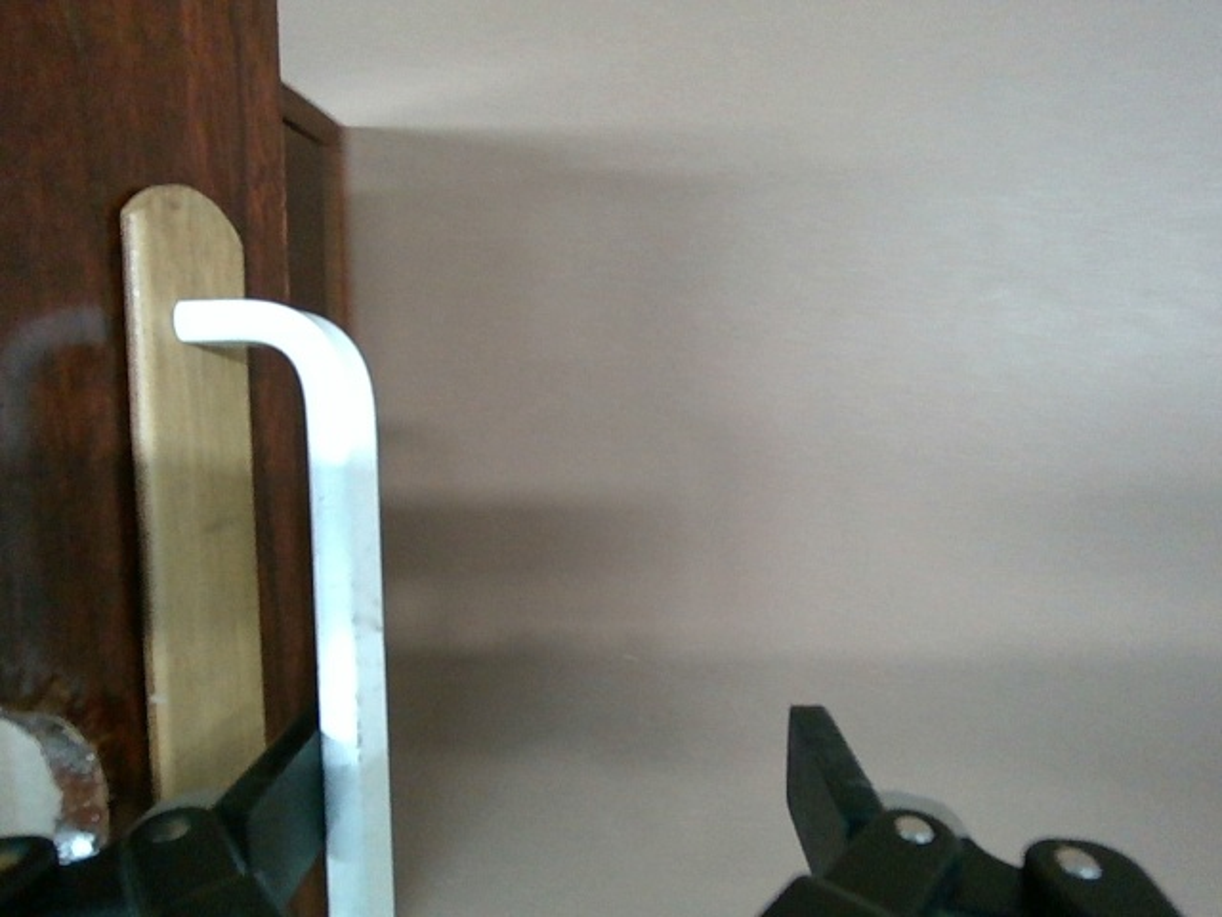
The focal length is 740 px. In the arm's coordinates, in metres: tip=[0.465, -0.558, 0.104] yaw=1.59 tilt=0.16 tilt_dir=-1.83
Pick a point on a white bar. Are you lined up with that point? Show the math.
White bar: pixel (340, 438)
Spot straight below the gripper: (639, 618)
Offset right in the image ≈ -0.027 m
Offset up in the image ≈ 0.069 m
Image right, in the arm's axes = (cos(yaw), sin(yaw)) = (cos(1.59), sin(1.59)) = (-0.019, 1.000)
Image up, in the arm's axes = (-sin(yaw), cos(yaw)) = (-1.000, -0.019)
Move = offset right × image right + offset up × image up = -0.027 × (-0.019, 1.000) + 0.069 × (-1.000, -0.019) = (-0.068, -0.028) m
Target = tip + move = (0.465, -0.558) + (-0.068, -0.028) = (0.397, -0.586) m
Distance to move = √((-0.068)² + (-0.028)²) = 0.074 m
Lined up (within 0.02 m)? 0.074 ≥ 0.02, so no
